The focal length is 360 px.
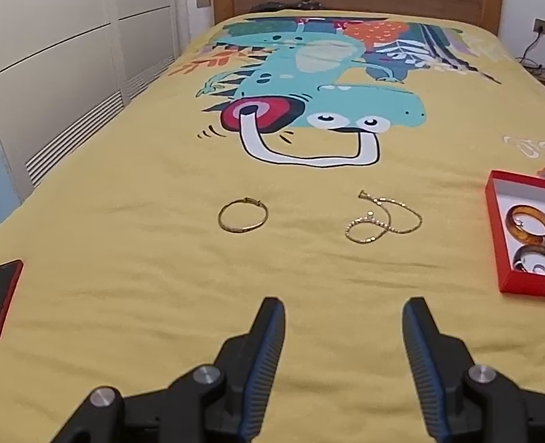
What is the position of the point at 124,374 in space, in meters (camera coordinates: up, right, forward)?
(-0.155, -0.160, 0.328)

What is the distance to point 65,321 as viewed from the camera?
0.389 metres

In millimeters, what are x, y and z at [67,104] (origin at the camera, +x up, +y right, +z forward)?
(397, -751, 1083)

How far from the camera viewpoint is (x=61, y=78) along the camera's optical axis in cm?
102.0

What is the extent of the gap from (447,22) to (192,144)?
4.554 ft

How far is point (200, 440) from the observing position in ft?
0.206

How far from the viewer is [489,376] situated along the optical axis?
69mm

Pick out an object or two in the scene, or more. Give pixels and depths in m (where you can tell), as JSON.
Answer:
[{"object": "looped gold chain bracelet", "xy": [383, 218]}, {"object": "thin gold bangle", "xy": [243, 217]}, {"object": "yellow bedspread", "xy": [350, 287], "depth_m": 0.385}]

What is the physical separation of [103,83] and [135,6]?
0.451m

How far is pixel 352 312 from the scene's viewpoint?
36.0cm

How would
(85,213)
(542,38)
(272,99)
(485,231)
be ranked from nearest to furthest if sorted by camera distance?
(485,231), (85,213), (272,99), (542,38)

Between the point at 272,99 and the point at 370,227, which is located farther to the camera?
the point at 272,99

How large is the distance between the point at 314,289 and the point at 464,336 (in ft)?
0.555

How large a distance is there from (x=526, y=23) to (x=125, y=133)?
2.072m

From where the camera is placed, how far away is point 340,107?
747mm

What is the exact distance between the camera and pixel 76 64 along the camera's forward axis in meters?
1.086

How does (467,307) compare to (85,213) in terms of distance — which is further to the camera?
(85,213)

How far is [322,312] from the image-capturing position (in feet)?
1.200
